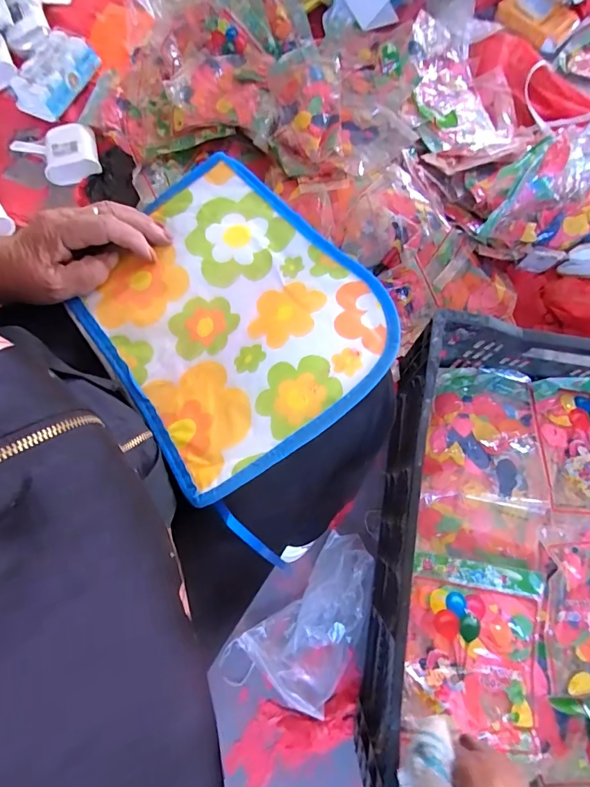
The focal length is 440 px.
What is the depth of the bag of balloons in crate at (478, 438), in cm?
64.5
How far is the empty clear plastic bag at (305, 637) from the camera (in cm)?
66.5
